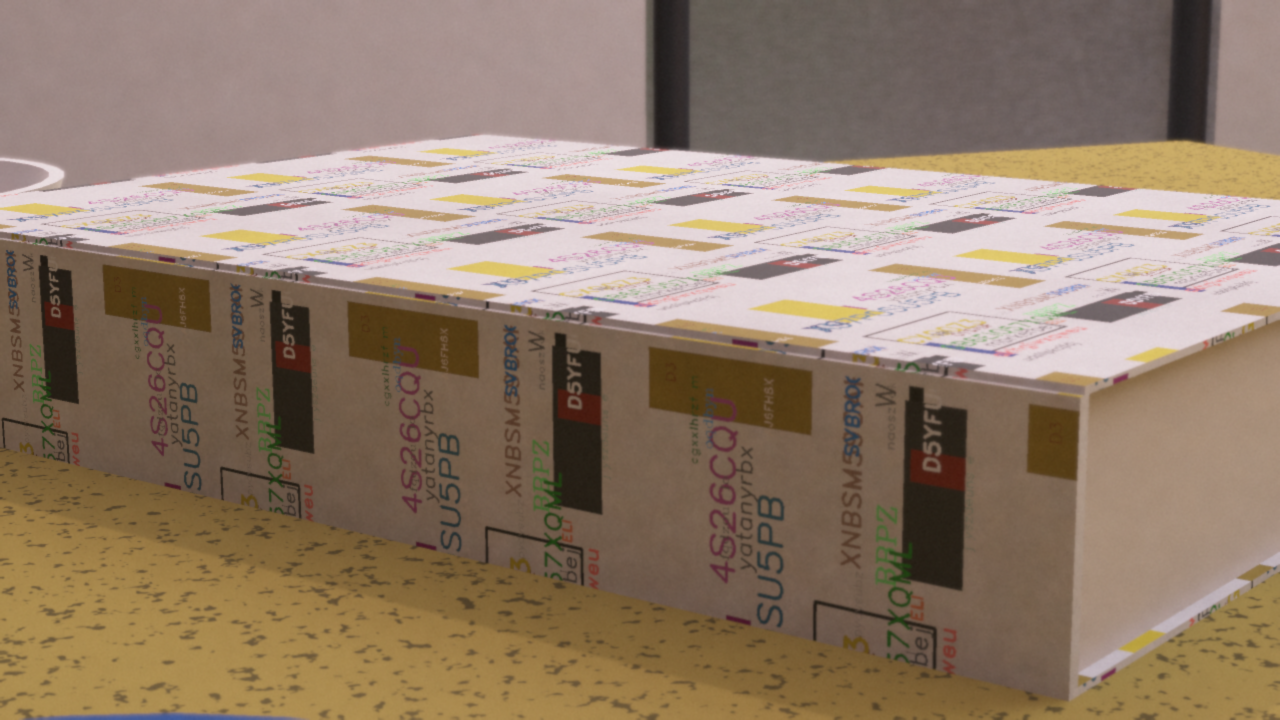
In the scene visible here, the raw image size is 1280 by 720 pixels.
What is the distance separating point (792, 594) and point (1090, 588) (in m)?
0.035

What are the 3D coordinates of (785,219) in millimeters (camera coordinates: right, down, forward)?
(23, -22, 345)

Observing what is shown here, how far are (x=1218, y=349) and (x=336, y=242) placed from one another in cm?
13.1

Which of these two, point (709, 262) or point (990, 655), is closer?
point (990, 655)

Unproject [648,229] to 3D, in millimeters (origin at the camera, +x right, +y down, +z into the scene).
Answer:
(1, -20, 335)

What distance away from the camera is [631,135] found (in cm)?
307.9

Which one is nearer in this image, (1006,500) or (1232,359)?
(1006,500)

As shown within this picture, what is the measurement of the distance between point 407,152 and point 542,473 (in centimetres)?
17.5

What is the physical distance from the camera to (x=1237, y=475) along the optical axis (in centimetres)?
26.9

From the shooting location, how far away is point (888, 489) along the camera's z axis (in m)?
0.243

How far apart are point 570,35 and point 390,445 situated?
9.243 ft

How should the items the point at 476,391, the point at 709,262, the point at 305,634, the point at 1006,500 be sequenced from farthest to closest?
the point at 709,262 → the point at 476,391 → the point at 305,634 → the point at 1006,500

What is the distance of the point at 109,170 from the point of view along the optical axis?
3.259 metres

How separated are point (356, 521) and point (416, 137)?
9.462 ft

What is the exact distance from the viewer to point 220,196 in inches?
14.74

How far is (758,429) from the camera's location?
25.3 centimetres

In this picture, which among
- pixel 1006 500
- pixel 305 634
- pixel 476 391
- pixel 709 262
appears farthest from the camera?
pixel 709 262

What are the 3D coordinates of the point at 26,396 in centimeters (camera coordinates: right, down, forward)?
(-9.4, 0.6, 33.8)

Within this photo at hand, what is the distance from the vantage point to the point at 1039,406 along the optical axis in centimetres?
23.0

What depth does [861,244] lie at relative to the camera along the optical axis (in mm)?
320

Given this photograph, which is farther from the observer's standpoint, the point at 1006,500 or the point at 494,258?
the point at 494,258

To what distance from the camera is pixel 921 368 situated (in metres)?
0.239
